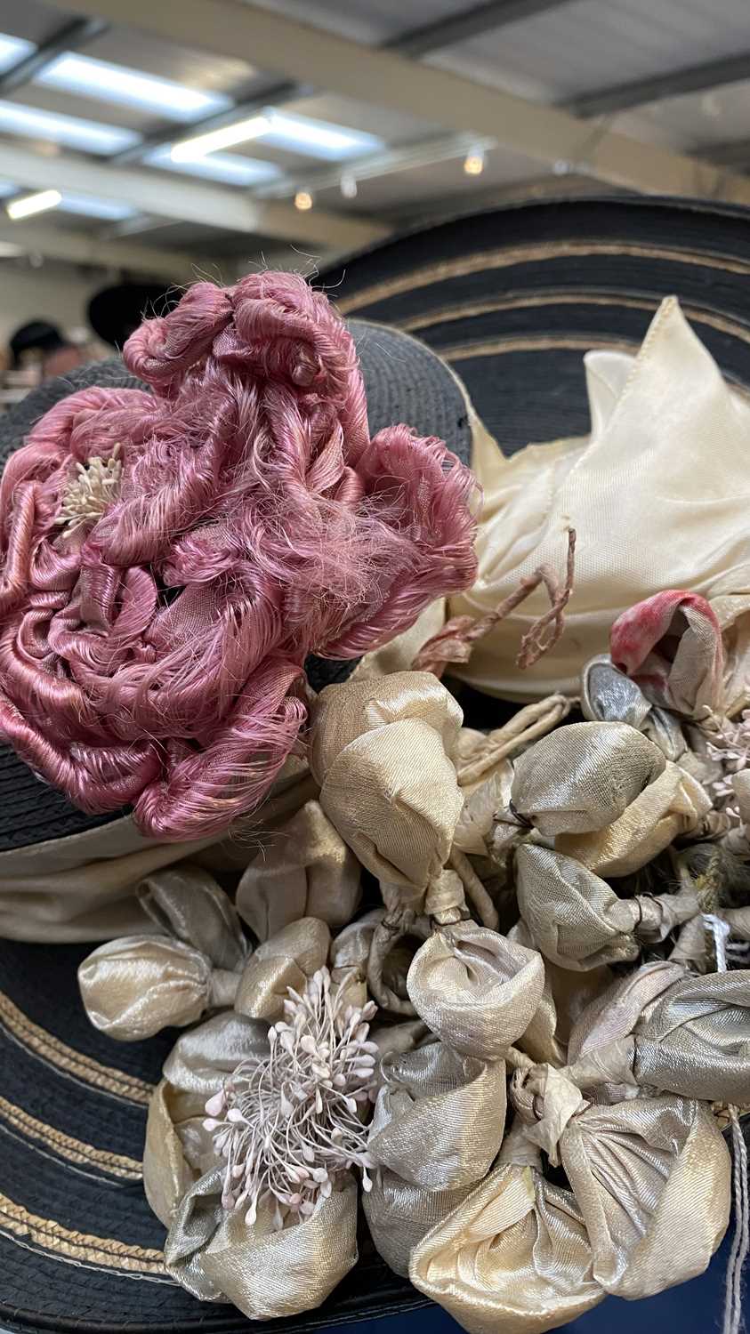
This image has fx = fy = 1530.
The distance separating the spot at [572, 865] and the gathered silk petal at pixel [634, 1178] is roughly 7.0 cm.
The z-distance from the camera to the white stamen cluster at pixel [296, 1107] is 36.9 cm.
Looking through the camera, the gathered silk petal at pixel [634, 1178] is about 33.8 cm away.
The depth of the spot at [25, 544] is 38.7 cm.
